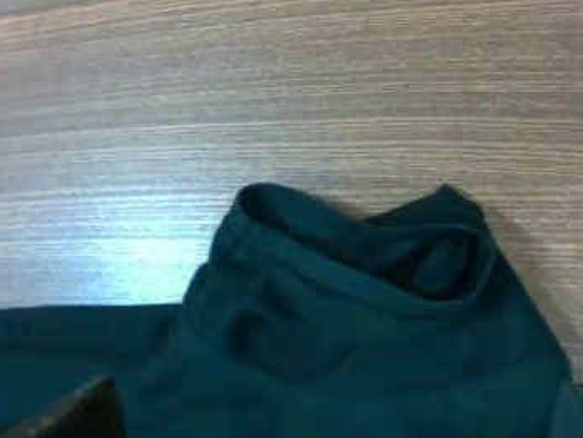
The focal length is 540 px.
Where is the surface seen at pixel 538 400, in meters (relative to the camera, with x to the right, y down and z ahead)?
(0.104, 0.076, 0.219)

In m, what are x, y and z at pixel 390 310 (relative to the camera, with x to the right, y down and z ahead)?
(0.045, 0.041, 0.243)

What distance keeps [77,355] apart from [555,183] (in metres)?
0.27

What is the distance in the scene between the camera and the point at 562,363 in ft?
0.71

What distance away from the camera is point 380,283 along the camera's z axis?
243 mm

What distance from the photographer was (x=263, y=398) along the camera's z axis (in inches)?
10.61

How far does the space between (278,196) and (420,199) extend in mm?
72

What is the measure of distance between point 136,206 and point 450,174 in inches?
7.15

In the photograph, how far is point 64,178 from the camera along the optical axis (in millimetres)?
354

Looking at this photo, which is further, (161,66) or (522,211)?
(161,66)

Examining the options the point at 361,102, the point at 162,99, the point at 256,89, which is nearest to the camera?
the point at 361,102

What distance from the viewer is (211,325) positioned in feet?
0.92

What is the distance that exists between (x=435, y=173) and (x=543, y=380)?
10.7 cm

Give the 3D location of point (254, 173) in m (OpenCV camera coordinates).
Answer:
(-0.019, -0.025, 0.303)

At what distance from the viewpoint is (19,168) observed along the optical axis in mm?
371

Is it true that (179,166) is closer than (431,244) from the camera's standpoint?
No

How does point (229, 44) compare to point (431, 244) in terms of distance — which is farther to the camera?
point (229, 44)

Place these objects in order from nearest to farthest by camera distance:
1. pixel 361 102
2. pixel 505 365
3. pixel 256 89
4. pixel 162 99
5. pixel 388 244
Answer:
pixel 505 365, pixel 388 244, pixel 361 102, pixel 256 89, pixel 162 99

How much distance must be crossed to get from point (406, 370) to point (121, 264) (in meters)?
0.17

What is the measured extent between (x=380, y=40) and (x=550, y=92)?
9.5 cm

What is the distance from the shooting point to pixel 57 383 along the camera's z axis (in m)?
0.32

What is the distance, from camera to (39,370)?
0.33 metres

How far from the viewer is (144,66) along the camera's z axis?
0.35 metres
